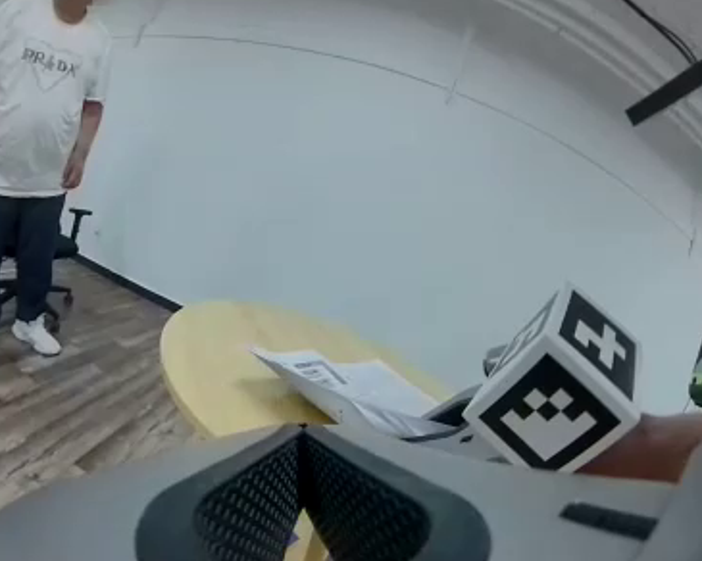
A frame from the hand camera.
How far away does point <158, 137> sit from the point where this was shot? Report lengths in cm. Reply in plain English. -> Roughly 177 cm.
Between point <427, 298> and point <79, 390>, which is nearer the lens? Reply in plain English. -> Point <79, 390> is nearer the lens.
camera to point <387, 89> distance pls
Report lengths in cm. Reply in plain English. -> Close to 174 cm.
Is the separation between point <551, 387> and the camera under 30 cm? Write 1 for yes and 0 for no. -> 1
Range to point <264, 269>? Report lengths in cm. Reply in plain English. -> Depth: 188 cm.
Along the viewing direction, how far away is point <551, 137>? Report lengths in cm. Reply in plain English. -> About 176 cm from the camera.
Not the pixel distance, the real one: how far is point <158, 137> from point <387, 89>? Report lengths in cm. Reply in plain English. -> That's roughly 169 cm.
